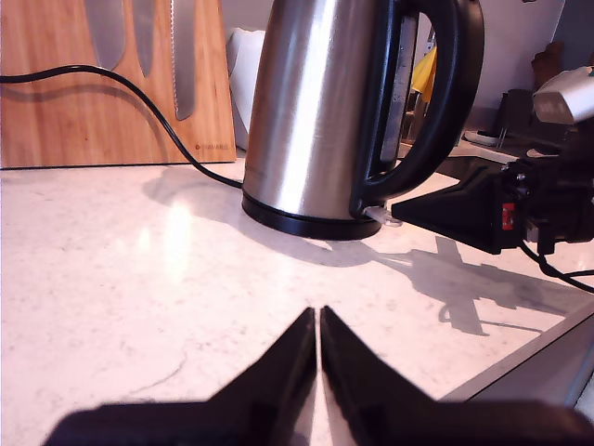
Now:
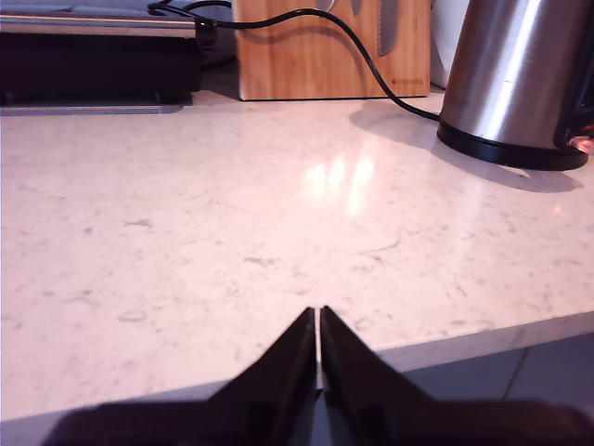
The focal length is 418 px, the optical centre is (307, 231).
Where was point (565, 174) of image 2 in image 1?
[363, 242]
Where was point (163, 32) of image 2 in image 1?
out of view
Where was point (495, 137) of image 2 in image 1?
[296, 210]
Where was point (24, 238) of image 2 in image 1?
out of view
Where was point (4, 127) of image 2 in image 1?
out of view
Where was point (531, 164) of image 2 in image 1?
[332, 236]
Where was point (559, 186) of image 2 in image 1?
[359, 257]
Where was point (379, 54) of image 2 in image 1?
[177, 118]
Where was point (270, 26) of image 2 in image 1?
[35, 81]
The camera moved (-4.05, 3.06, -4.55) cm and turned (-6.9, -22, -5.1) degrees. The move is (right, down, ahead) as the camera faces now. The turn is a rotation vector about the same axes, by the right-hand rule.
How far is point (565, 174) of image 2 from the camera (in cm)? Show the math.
In image 1: (363, 242)
Lens distortion: small
Without the rotation = (363, 242) rotated by (6.9, 22, 5.1) degrees = (546, 203)
Disparity in y = 203 - 174 = 29 px
Pixels from centre = 203 - 231 = -28 px
Depth = (focal length * move down - pixels from centre * move ahead) / disparity = (418 * 3.06 - (-28) * (-4.55)) / 29 = (1279.08 - 127.4) / 29 = 1151.68 / 29 = 39.7 cm
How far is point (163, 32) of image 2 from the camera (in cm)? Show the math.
In image 1: out of view, so can't triangulate
Estimated depth ~ 41.4 cm
